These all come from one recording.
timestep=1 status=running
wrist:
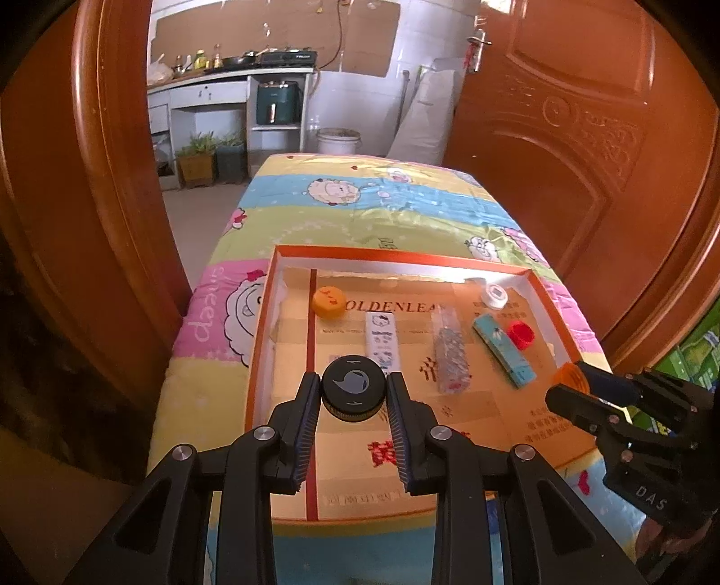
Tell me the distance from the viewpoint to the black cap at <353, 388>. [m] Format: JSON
{"answer_m": 0.117}

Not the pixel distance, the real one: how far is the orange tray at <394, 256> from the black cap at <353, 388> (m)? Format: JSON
{"answer_m": 0.183}

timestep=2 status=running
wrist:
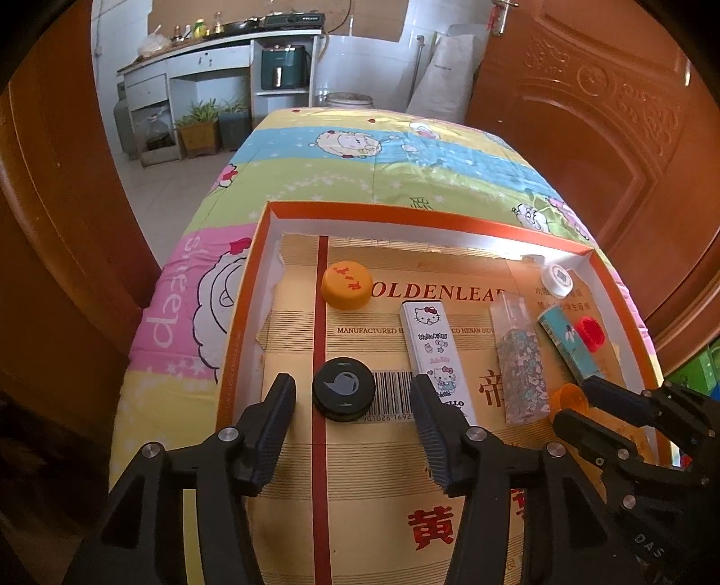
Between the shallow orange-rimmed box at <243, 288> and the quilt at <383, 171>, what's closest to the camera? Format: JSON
{"answer": "shallow orange-rimmed box"}

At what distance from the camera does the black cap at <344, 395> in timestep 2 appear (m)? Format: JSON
{"answer_m": 0.120}

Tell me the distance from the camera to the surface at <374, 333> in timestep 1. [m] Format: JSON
{"answer_m": 0.223}

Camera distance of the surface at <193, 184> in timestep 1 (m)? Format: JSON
{"answer_m": 1.445}

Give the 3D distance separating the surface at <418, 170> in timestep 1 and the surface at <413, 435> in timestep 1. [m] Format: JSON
{"answer_m": 0.598}

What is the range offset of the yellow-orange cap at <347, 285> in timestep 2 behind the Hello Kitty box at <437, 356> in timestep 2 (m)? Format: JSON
{"answer_m": 0.021}

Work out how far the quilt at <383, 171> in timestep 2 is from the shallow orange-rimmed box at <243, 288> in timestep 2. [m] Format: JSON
{"answer_m": 0.219}

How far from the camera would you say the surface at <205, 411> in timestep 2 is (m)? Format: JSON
{"answer_m": 0.119}

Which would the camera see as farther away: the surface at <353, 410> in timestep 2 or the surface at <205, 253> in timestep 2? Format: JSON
{"answer": "surface at <205, 253> in timestep 2"}

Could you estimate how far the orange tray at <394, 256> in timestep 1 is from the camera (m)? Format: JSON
{"answer_m": 0.274}

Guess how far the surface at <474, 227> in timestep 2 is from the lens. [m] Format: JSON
{"answer_m": 0.187}

